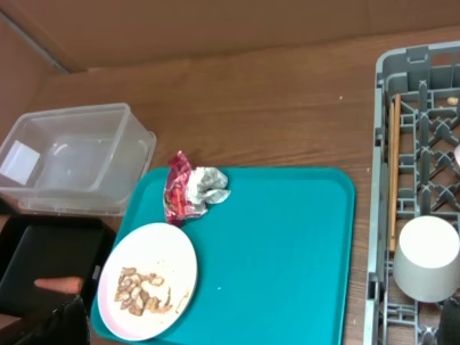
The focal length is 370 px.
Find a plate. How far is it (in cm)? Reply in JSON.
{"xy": [155, 251], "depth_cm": 62.1}
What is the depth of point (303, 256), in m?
0.538
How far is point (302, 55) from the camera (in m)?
0.739
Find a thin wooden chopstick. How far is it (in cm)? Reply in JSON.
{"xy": [397, 97], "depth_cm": 57.1}
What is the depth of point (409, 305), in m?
0.444
